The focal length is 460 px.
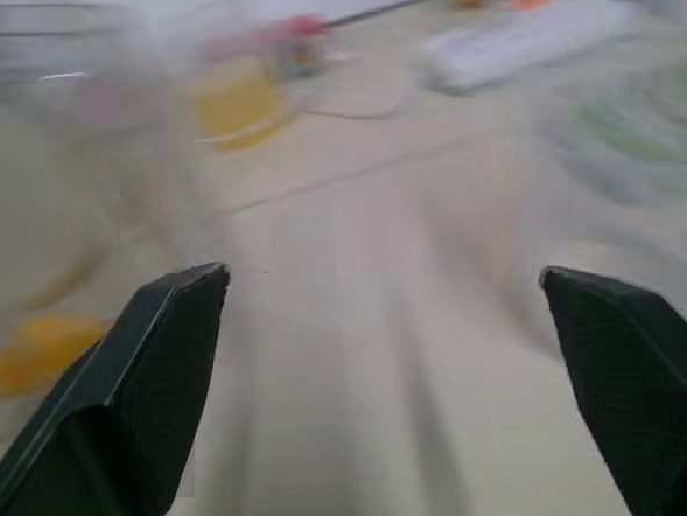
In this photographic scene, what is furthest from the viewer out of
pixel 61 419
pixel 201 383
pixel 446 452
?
pixel 446 452

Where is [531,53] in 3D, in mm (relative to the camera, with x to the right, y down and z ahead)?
(169, -184, 407)

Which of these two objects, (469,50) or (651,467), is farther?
(469,50)

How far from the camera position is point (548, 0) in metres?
0.445

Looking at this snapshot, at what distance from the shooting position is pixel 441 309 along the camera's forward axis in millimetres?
232

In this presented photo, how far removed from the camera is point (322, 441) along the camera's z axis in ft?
0.644

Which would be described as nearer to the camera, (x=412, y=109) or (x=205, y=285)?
(x=205, y=285)

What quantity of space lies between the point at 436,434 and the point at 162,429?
14.5cm

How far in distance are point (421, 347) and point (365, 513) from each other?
0.254ft

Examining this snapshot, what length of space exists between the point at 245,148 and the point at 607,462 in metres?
0.386

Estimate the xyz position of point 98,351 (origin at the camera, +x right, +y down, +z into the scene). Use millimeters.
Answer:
(-34, 13, 64)

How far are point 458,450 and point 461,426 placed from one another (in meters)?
0.010

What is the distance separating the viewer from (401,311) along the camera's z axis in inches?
9.37

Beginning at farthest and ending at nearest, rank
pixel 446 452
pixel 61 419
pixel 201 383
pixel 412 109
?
pixel 412 109 → pixel 446 452 → pixel 201 383 → pixel 61 419

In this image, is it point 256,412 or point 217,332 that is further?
point 256,412

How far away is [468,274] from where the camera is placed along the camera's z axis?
0.802ft

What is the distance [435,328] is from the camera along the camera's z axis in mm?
225

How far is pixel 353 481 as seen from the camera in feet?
0.596

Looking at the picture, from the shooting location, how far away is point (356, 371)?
218mm

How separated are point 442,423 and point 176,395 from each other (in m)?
0.146

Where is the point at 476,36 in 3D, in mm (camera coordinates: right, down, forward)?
(122, -203, 415)

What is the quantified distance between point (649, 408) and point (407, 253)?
202 mm

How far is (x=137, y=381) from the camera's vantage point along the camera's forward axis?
0.061 metres
